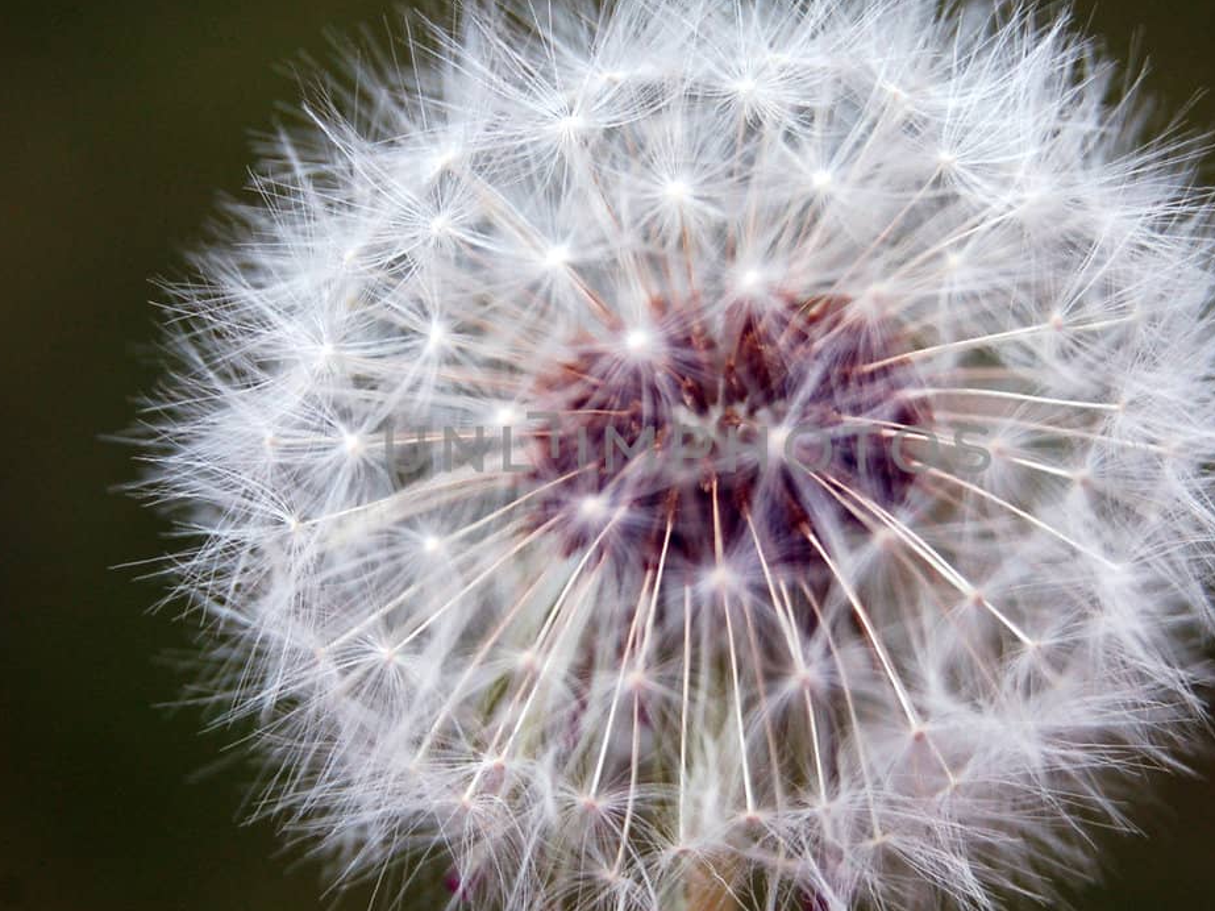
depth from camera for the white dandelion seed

7.3 cm.

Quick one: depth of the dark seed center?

7.2 cm.

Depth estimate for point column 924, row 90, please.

7.9 cm.

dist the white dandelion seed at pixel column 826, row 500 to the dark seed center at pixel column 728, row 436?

0.4 cm.

